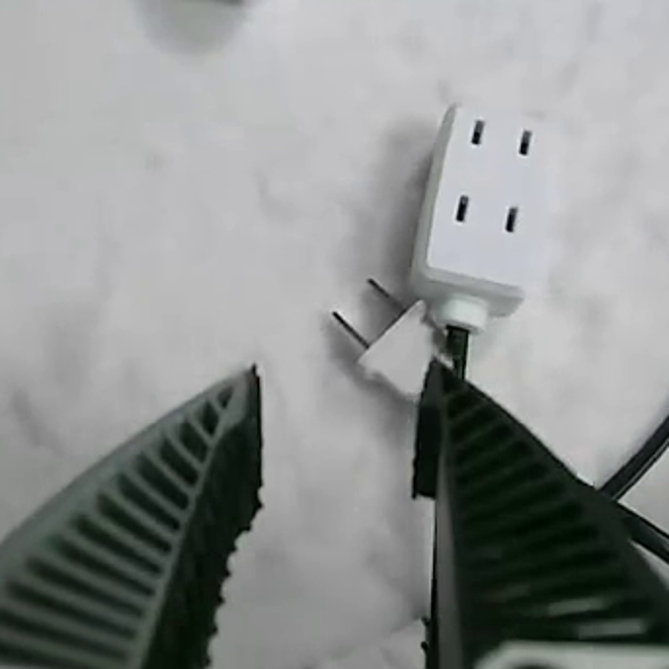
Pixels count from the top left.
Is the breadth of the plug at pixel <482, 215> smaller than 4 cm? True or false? True
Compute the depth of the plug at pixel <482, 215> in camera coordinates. 8.0 in
